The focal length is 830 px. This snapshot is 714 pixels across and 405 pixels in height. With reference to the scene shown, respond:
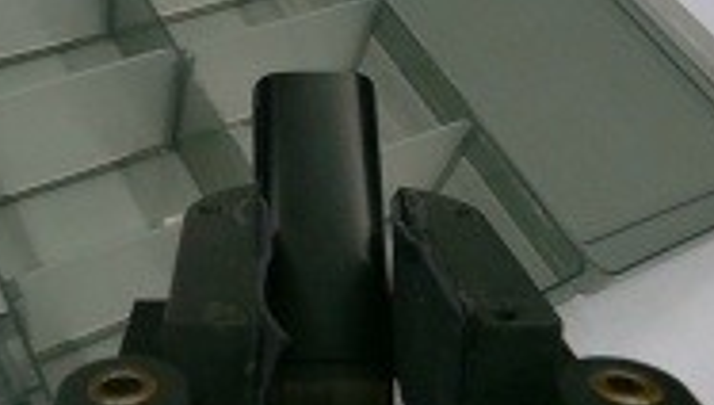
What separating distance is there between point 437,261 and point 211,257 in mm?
22

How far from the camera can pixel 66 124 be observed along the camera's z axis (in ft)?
0.691

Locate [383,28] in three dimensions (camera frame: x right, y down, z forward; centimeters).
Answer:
(0.7, -5.1, 24.6)

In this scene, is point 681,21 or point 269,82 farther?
point 681,21

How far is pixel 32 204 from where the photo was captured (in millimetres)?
223

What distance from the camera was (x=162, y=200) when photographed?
0.771ft

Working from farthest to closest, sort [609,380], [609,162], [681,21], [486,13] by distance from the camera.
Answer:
[681,21], [486,13], [609,162], [609,380]

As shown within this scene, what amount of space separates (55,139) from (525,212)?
4.90 inches

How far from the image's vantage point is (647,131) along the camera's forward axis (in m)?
0.296

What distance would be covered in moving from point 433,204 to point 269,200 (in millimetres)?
19

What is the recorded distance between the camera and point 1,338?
167 millimetres

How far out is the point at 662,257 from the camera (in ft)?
0.898

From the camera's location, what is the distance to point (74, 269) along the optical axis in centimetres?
17.2

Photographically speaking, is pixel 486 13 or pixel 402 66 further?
pixel 486 13

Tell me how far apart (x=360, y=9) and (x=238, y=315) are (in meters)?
0.183

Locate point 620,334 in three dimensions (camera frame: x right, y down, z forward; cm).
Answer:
(7.6, 3.9, 25.3)

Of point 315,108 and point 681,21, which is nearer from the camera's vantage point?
point 315,108

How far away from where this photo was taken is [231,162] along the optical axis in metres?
0.215

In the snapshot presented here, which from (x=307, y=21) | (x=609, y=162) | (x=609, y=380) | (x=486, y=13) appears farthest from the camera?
(x=486, y=13)

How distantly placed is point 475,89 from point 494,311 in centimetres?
21.6

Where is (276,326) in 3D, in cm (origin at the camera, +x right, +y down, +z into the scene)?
(-0.8, 1.2, 8.2)

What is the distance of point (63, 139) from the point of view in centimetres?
21.4

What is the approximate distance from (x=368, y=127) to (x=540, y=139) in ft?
0.623
